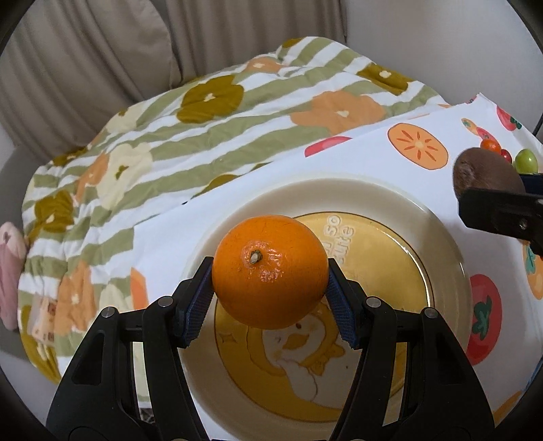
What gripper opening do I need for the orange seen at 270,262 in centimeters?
5.6
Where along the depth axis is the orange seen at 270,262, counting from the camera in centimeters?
8.6
